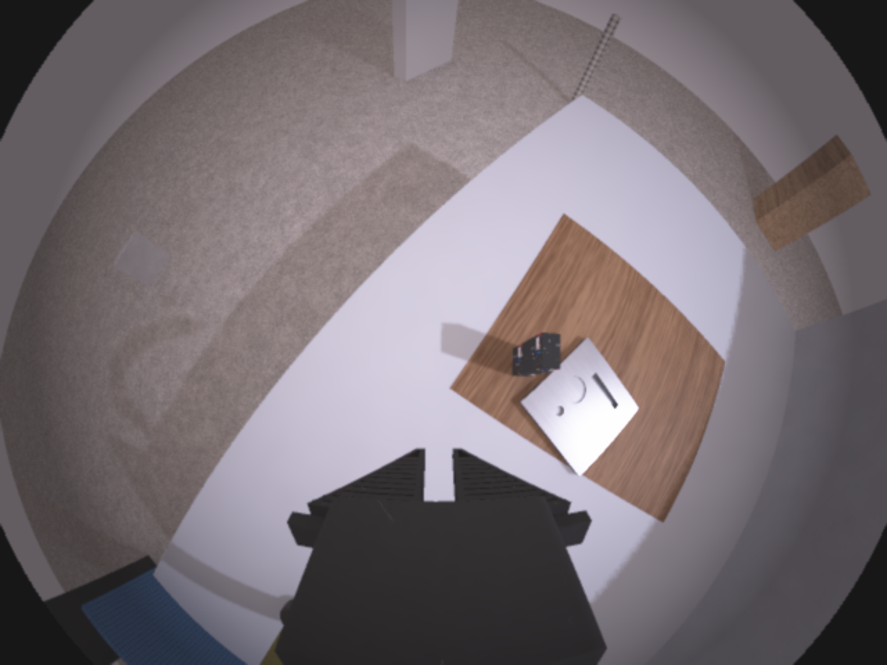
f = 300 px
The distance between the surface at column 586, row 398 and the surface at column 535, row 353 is 13.6 cm.
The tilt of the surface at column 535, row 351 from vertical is 1°.
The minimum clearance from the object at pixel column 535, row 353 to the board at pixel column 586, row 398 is 1.6 cm.
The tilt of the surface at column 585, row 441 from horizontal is 0°.
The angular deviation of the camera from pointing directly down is 13°.
